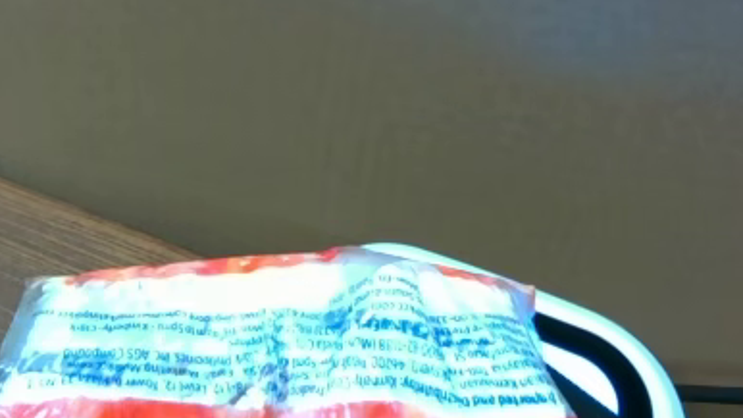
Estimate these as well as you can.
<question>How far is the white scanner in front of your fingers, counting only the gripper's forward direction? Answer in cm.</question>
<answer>Approximately 4.8 cm</answer>
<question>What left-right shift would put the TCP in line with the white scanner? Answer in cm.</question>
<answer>Right by 8.4 cm</answer>
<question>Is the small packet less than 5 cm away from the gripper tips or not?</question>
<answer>Yes</answer>
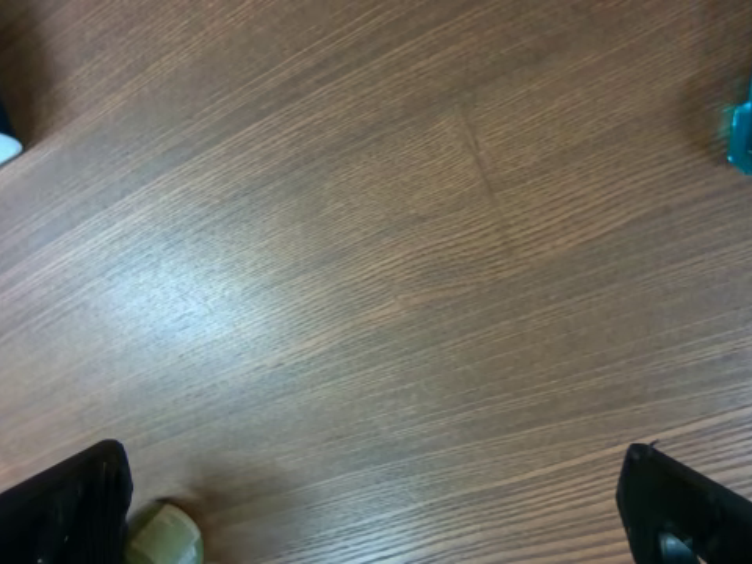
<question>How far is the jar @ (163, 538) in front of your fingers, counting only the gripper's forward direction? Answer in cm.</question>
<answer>Approximately 16.8 cm</answer>
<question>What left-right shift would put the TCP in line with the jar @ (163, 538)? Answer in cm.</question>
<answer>Left by 14.5 cm</answer>
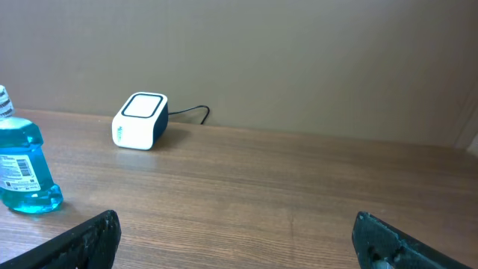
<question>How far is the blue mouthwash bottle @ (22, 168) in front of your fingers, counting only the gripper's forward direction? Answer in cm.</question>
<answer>Approximately 18.2 cm</answer>
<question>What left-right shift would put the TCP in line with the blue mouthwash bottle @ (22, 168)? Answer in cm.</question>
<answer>Left by 27.0 cm</answer>
